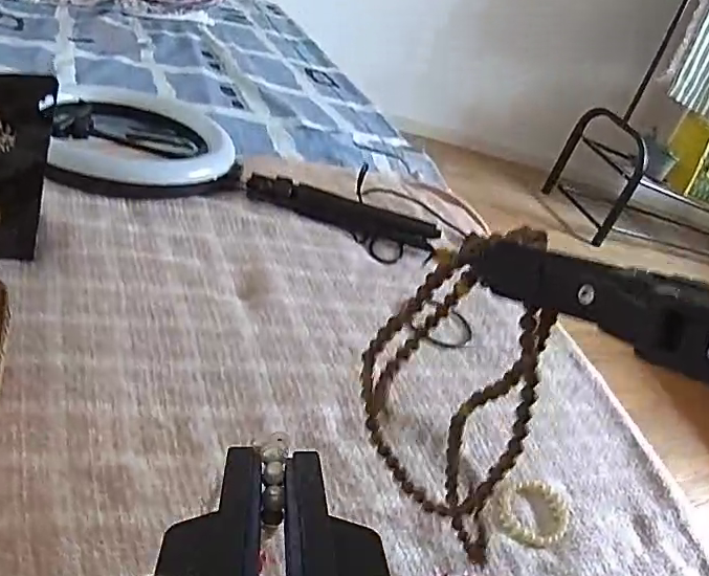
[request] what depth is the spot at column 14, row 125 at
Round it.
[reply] 0.39 metres.
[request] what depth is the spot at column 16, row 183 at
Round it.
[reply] 0.41 metres.
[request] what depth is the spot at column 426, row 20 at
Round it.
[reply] 1.89 metres.
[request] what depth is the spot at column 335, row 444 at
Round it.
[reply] 0.43 metres.
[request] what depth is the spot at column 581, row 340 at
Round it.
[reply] 1.45 metres.
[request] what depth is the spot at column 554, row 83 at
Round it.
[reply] 2.21 metres.
